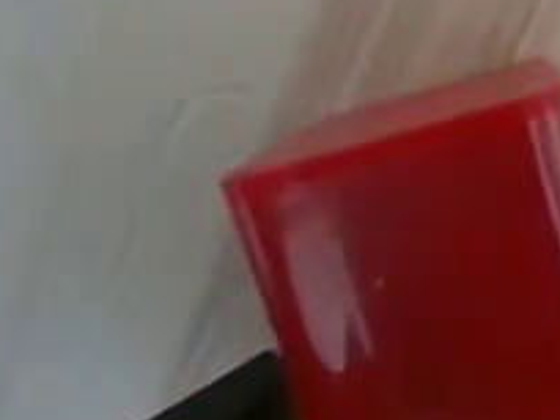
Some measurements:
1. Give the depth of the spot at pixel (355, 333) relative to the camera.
Roughly 7.1 cm from the viewpoint.
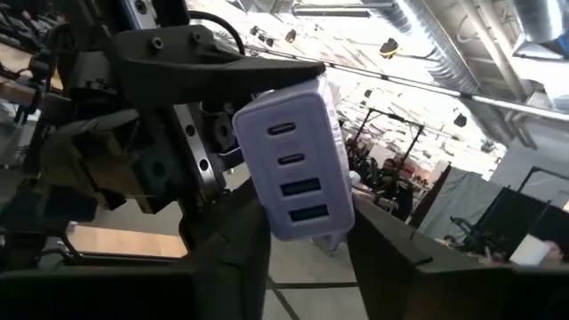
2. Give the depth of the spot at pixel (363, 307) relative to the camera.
Roughly 263.9 cm from the viewpoint.
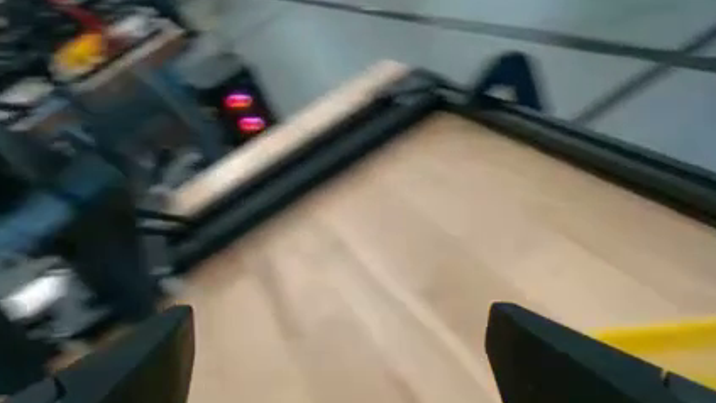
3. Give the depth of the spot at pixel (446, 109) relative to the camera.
Roughly 54.9 cm from the viewpoint.
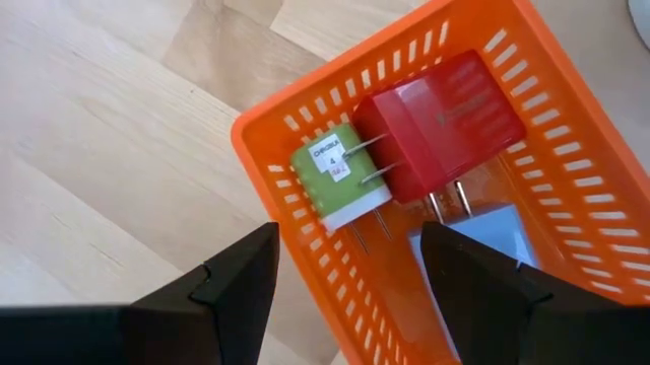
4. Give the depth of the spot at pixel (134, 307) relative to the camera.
Roughly 3.8 cm from the viewpoint.
